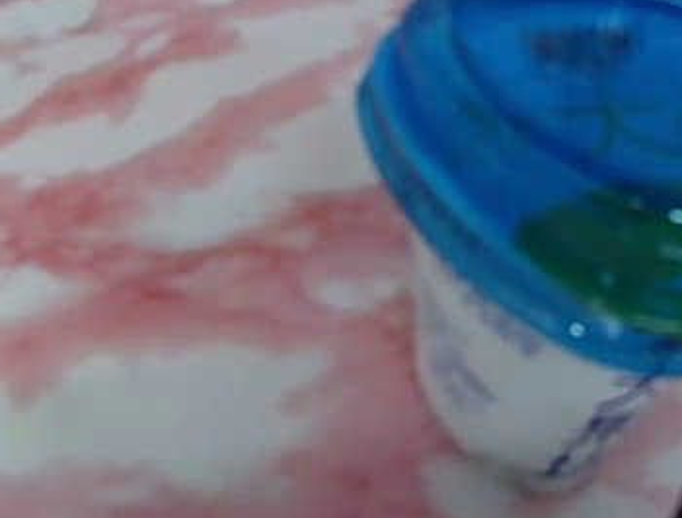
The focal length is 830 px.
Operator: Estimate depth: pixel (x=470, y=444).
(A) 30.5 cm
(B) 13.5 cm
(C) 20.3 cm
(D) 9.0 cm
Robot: (C)
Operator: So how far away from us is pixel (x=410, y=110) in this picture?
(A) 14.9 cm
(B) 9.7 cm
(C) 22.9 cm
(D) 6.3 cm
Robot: (A)
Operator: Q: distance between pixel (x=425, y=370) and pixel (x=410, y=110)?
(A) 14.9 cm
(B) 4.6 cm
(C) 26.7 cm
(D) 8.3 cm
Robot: (D)
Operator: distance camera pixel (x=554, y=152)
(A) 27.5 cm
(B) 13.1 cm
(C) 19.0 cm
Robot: (B)
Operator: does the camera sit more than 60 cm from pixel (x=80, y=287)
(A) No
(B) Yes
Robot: (A)
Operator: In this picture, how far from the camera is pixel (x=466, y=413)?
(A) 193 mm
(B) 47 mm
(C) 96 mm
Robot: (A)
